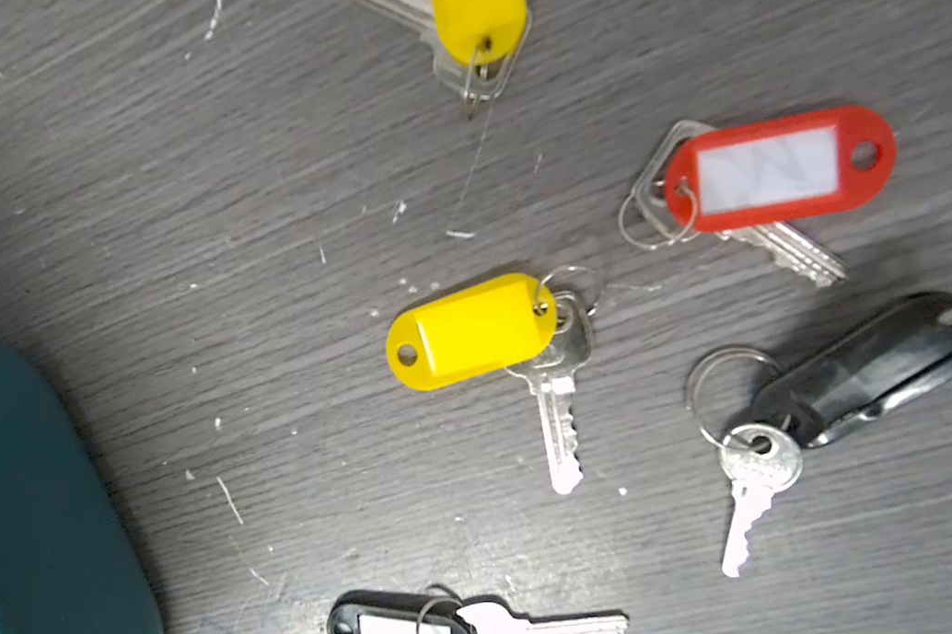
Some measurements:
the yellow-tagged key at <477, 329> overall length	1.9 inches
